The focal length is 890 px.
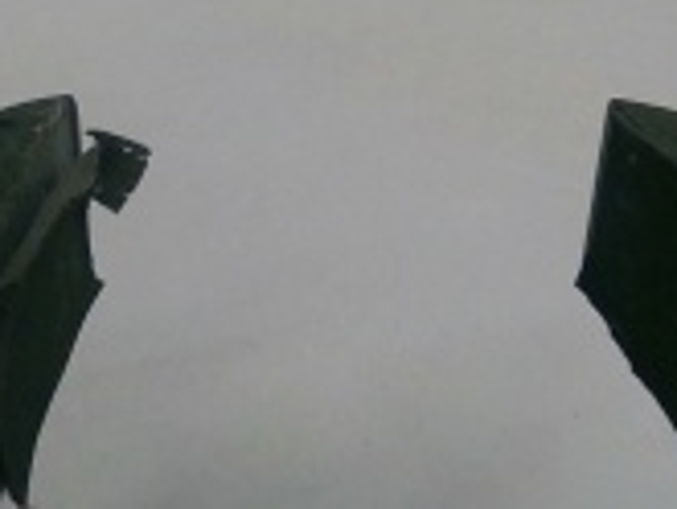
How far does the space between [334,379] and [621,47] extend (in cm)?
14.7

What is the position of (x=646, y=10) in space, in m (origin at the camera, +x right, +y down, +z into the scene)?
(0.092, -0.074, 0.270)

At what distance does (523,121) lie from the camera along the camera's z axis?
0.223 metres

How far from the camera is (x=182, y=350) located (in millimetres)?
162

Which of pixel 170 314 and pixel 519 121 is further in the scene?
pixel 519 121

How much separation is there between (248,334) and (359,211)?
0.138 feet

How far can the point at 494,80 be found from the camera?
23.5 centimetres

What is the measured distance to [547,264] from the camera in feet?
0.619

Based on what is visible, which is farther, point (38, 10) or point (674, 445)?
point (38, 10)

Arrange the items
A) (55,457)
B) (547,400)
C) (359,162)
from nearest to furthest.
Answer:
1. (55,457)
2. (547,400)
3. (359,162)

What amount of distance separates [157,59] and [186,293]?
0.080 m

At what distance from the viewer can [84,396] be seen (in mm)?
152

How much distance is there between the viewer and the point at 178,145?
0.659 ft

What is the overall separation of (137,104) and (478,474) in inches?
4.60

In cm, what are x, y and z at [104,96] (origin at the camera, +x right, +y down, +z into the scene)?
(-5.6, -3.8, 21.1)

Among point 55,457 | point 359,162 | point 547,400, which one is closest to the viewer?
point 55,457

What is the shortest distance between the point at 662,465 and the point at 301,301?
7.0cm

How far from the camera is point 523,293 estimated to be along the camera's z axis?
0.182 metres

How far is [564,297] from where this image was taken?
0.183m

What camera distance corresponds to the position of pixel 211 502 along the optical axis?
14.2cm

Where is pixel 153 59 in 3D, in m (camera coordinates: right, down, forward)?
(-0.047, -0.050, 0.224)

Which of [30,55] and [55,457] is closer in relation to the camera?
[55,457]

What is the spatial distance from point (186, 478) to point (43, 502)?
2.3 cm
